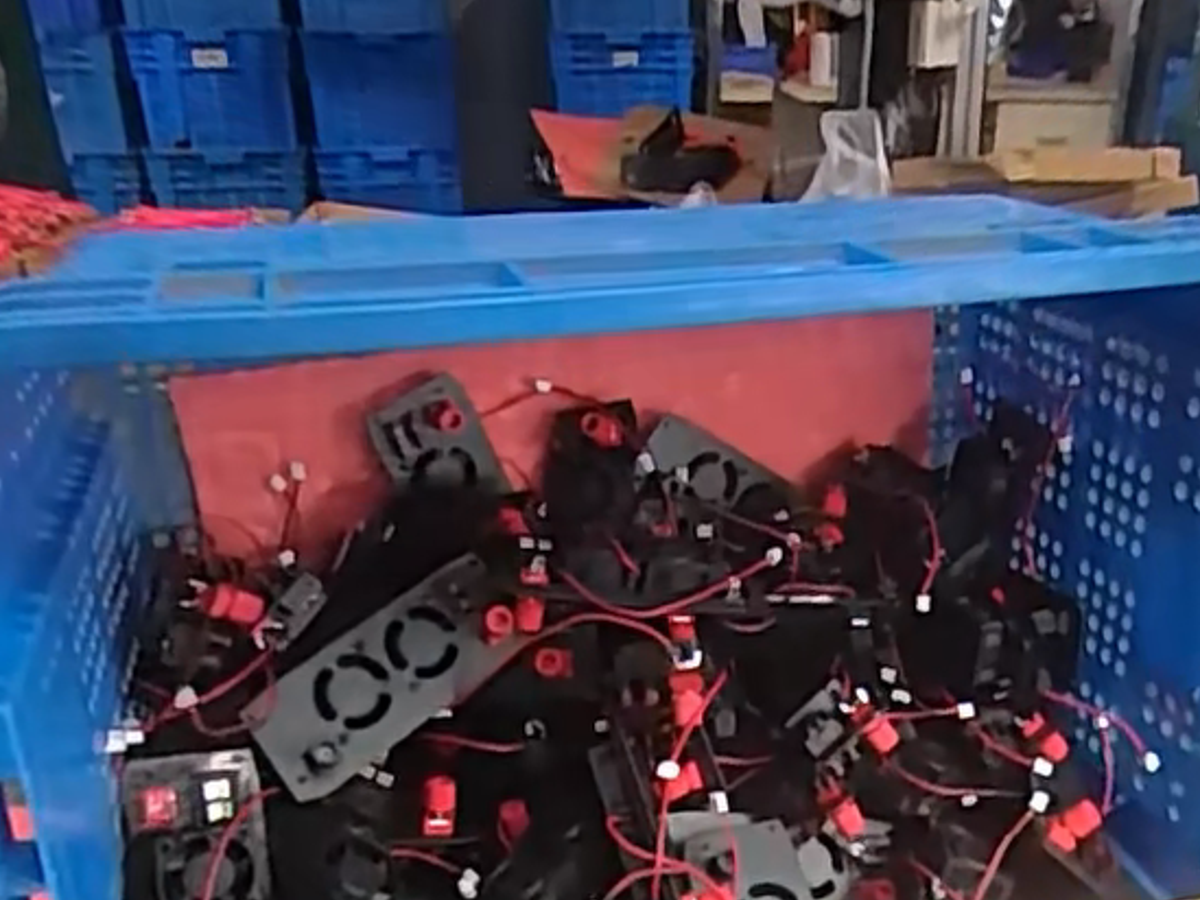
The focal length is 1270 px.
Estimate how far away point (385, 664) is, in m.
0.613
